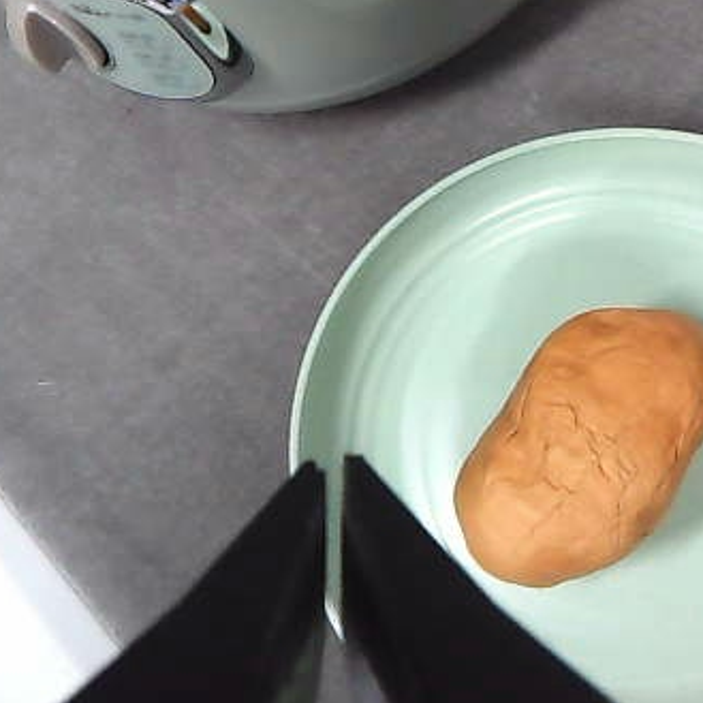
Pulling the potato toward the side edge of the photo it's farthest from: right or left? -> Left.
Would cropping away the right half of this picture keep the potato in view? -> No.
